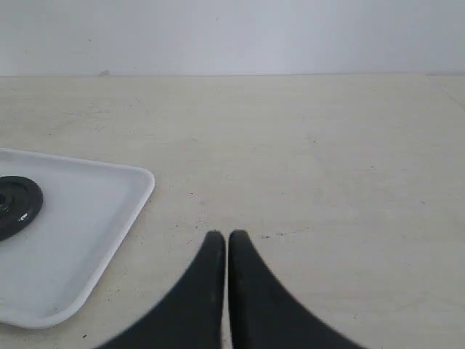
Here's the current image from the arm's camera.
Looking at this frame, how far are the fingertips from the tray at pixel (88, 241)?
266 mm
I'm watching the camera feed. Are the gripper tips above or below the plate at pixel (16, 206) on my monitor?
below
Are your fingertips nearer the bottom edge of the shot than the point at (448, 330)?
no
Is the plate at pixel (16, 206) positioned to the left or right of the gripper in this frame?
left
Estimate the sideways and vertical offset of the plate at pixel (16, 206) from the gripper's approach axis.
left by 213 mm / down by 99 mm
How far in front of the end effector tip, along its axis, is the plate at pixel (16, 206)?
225 mm
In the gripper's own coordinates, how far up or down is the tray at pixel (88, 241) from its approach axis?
down by 121 mm
